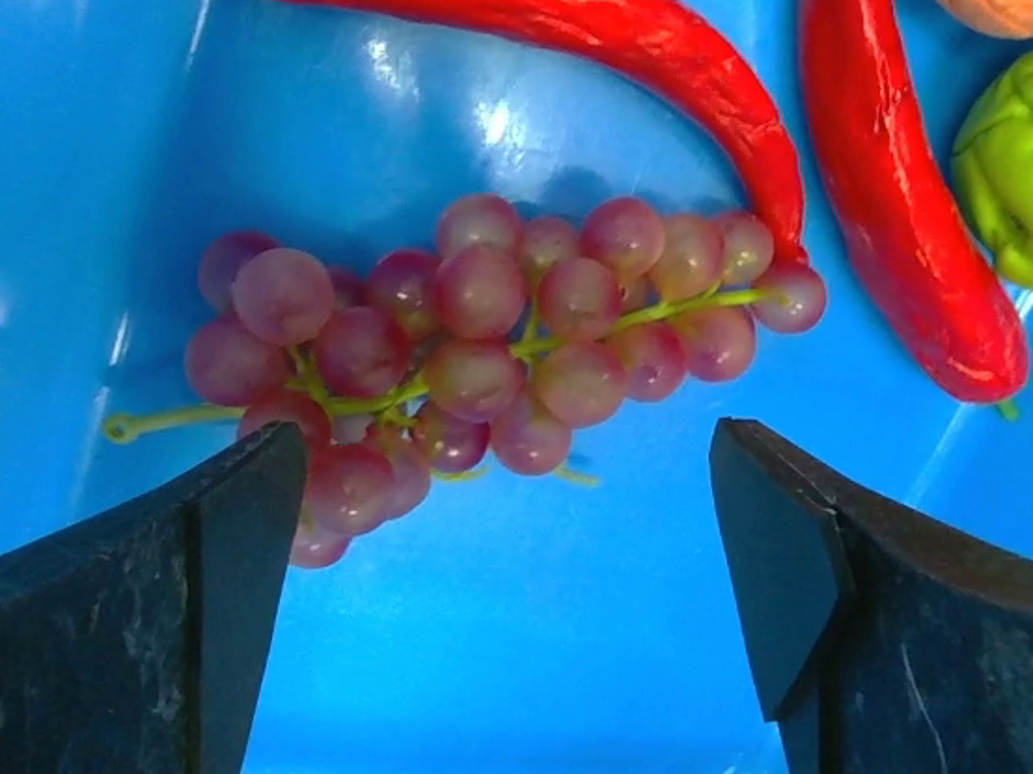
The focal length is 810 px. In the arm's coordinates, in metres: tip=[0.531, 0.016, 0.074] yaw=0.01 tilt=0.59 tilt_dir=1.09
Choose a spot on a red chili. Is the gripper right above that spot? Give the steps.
Red chili: at (916, 262)
Going straight down, the gripper lands at: (495, 407)
Error right in the picture: about 0.109 m
Error up in the picture: about 0.016 m
Picture right, in the arm's axes = (cos(yaw), sin(yaw)) = (cos(0.01), sin(0.01)) = (1.000, 0.010)
Picture up, in the arm's axes = (-sin(yaw), cos(yaw)) = (-0.010, 1.000)
Move = error right * picture right + error up * picture up = 0.109 * (1.000, 0.010) + 0.016 * (-0.010, 1.000) = (0.109, 0.017) m
New position = tip + move = (0.531, 0.016) + (0.109, 0.017) = (0.640, 0.033) m
Length of the move = sqrt(0.109^2 + 0.017^2) = 0.110 m
Lined up (within 0.02 m)? 0.110 >= 0.02, so no
